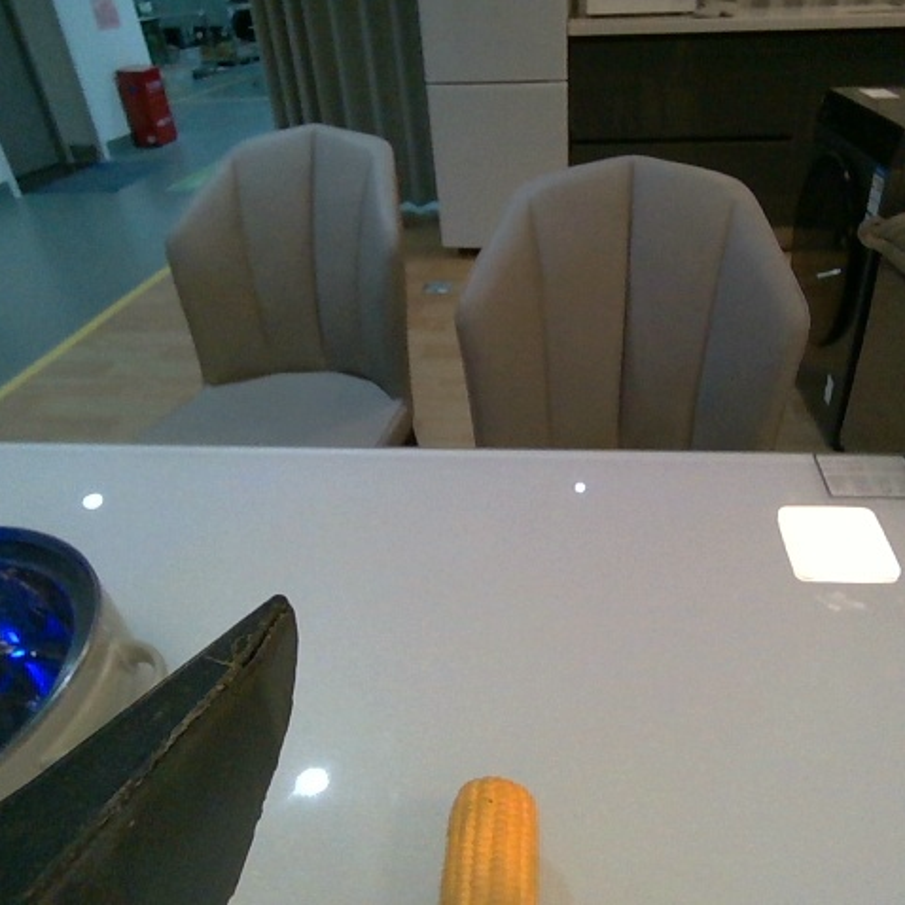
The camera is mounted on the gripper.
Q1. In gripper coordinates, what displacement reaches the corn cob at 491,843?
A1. 3.4 cm left; 27.7 cm down; 14.8 cm forward

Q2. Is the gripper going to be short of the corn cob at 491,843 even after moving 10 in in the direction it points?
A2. no

